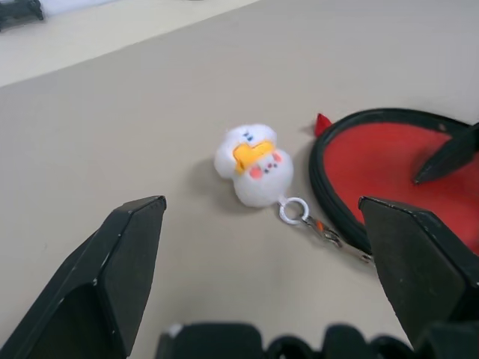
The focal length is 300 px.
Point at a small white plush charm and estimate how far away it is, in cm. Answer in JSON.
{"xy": [248, 158], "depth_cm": 20.4}
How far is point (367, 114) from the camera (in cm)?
27.4
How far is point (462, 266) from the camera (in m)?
0.060
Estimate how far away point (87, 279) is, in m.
0.059
